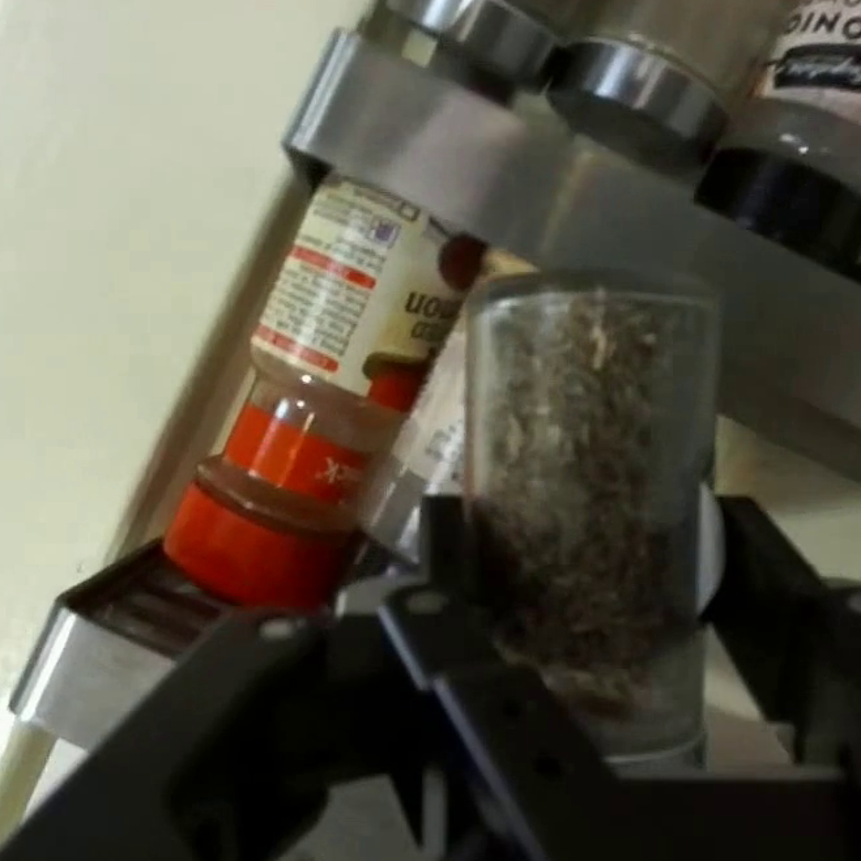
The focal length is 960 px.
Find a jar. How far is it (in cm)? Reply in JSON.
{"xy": [595, 346], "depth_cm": 14.8}
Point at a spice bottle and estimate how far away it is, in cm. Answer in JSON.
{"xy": [810, 166], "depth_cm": 22.6}
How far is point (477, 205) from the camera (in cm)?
18.6
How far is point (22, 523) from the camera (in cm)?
25.9
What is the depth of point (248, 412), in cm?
23.4
